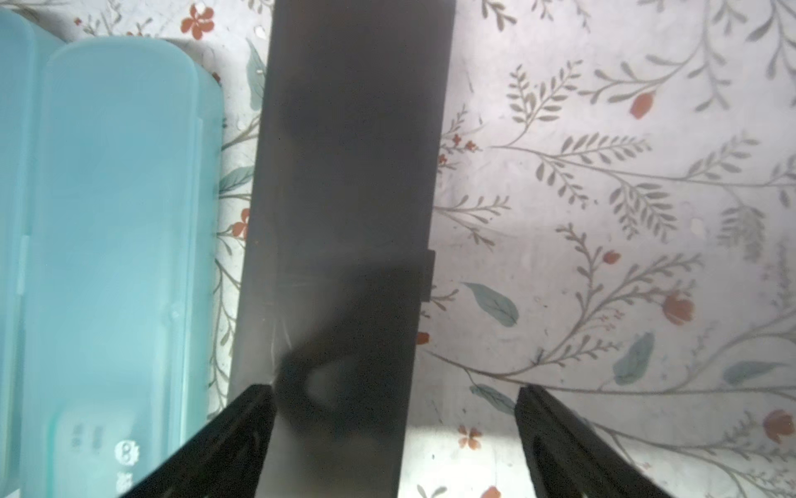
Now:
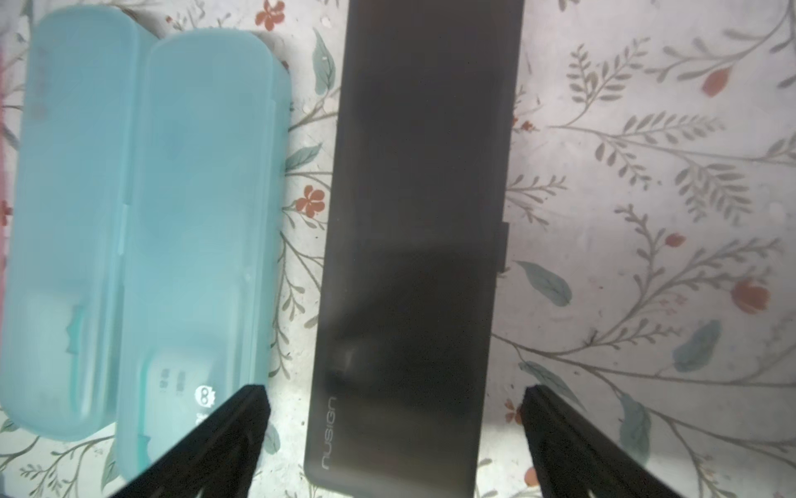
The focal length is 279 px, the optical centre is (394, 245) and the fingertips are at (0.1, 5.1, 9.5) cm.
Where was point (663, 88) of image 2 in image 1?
[595, 109]
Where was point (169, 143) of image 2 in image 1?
[78, 163]
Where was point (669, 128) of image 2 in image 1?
[603, 148]
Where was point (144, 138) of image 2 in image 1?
[47, 157]
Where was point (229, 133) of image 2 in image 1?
[149, 152]
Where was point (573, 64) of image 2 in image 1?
[512, 85]
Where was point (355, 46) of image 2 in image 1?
[280, 56]
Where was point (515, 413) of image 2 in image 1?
[468, 438]
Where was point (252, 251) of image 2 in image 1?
[179, 283]
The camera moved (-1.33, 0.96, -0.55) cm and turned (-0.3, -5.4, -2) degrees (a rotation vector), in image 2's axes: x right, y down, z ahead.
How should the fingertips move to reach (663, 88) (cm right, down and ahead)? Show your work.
In image 1: (595, 109)
Lens distortion: small
Corrected for the turn = (595, 109) rotated by (0.3, 5.4, 2) degrees = (644, 105)
Parallax in x = 644 - 663 = -19 px
Pixels from centre = 644 - 394 = 250 px
Depth = (focal length · move right - pixels from centre · move ahead) / parallax = (279 · (-1.33) - 250 · (-0.55)) / (-19) = (-371.07 - (-137.5)) / (-19) = -233.57 / (-19) = 12.3 cm
Right of the camera ≈ 11.9 cm
Down from the camera ≈ -6.5 cm
From the fingertips = (right, down, depth) - fingertips = (11.9, -6.5, 12.3) - (0.1, 5.1, 9.5) = (11.8, -11.6, 2.8) cm
If I closed now, would that point be between the fingertips? no
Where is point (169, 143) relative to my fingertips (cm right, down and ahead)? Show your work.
In image 1: (78, 163)
Lens distortion: small
Corrected for the turn = (78, 163) rotated by (0.3, 5.4, 2) degrees = (135, 160)
Parallax in x = 135 - 169 = -34 px
Pixels from centre = 135 - 394 = -259 px
Depth = (focal length · move right - pixels from centre · move ahead) / parallax = (279 · (-1.33) - (-259) · (-0.55)) / (-34) = (-371.07 - 142.45) / (-34) = -513.52 / (-34) = 15.1 cm
Right of the camera ≈ -12.2 cm
Down from the camera ≈ -5.2 cm
From the fingertips = (right, down, depth) - fingertips = (-12.2, -5.2, 15.1) - (0.1, 5.1, 9.5) = (-12.3, -10.3, 5.6) cm
If I closed now, would that point be between the fingertips? no
